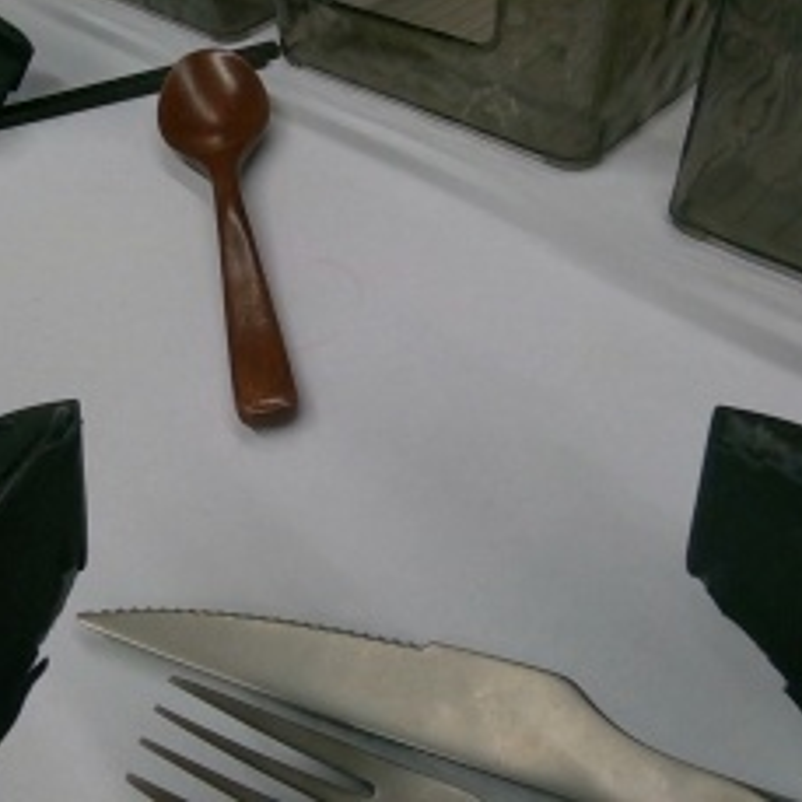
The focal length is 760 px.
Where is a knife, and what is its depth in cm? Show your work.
Pixel: (464, 705)
Endpoints: (417, 748), (451, 645)
Span in the image = sqrt((451 - 417)^2 + (748 - 645)^2) = 108 px
True span: about 1.9 cm
Distance from the camera = focal length * true span / span in the image = 760 * 1.9 / 108 = 13.4 cm
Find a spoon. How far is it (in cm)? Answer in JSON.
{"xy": [211, 103], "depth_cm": 26.4}
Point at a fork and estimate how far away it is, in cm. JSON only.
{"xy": [309, 740], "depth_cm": 13.5}
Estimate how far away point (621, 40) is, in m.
0.216
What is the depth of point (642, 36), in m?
0.222
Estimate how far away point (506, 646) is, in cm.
14.4
